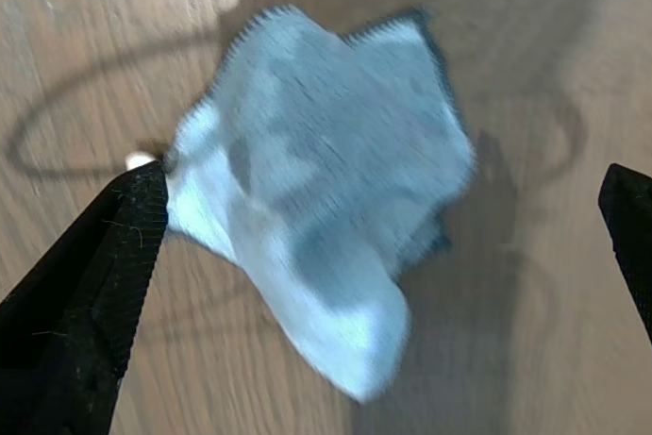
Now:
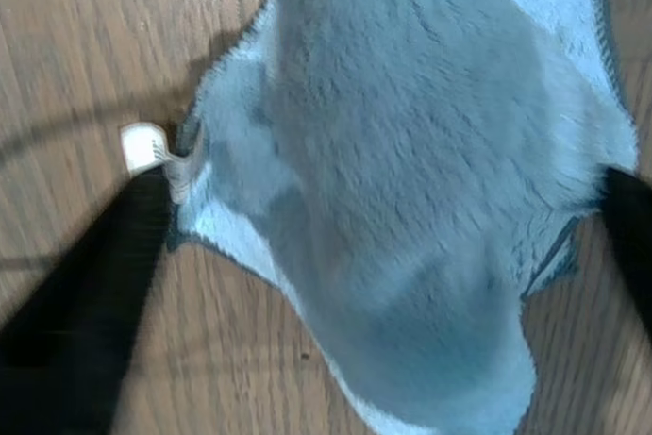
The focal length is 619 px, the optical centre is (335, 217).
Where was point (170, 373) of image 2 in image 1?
[164, 338]
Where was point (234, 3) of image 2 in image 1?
[199, 73]
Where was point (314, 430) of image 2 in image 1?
[277, 380]
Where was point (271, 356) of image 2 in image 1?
[240, 322]
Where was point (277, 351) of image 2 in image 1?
[244, 318]
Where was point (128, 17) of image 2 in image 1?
[129, 84]
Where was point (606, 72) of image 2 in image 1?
[450, 106]
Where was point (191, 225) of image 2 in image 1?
[177, 224]
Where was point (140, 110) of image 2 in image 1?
[138, 145]
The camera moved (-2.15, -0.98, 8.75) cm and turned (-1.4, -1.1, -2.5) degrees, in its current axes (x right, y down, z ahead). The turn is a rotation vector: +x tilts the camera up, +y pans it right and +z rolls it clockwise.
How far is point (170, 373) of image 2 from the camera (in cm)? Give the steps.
Match in image 1: (164, 338)
Lens distortion: small
Without the rotation = (164, 338) rotated by (1.4, 1.1, 2.5) degrees = (173, 315)
Parallax in y = 315 − 373 = -58 px
Pixels from centre = 315 − 217 = 98 px
Depth = (focal length × move down − pixels from centre × move ahead) ÷ parallax = (619 × (-0.98) − 98 × 8.75) ÷ (-58) = (-606.62 − 857.5) ÷ (-58) = -1464.12 ÷ (-58) = 25.2 cm
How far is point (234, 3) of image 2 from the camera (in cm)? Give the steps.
Match in image 1: (199, 73)
Lens distortion: small
Without the rotation = (199, 73) rotated by (1.4, 1.1, 2.5) degrees = (217, 52)
Parallax in y = 52 − 3 = 49 px
Pixels from centre = 52 − 217 = -165 px
Depth = (focal length × move down − pixels from centre × move ahead) ÷ parallax = (619 × (-0.98) − (-165) × 8.75) ÷ 49 = (-606.62 − (-1443.75)) ÷ 49 = 837.13 ÷ 49 = 17.1 cm
